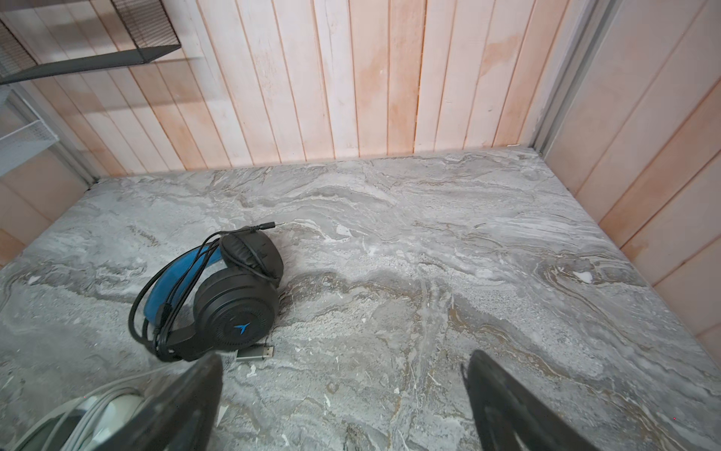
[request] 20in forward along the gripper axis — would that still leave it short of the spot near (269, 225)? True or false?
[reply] false
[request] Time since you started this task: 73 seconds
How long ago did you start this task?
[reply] I started this task 73 seconds ago.
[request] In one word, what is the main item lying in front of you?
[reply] Headphones
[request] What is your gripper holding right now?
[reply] Nothing
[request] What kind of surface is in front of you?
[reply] It is a grey surface with a swirling, marble-like pattern.
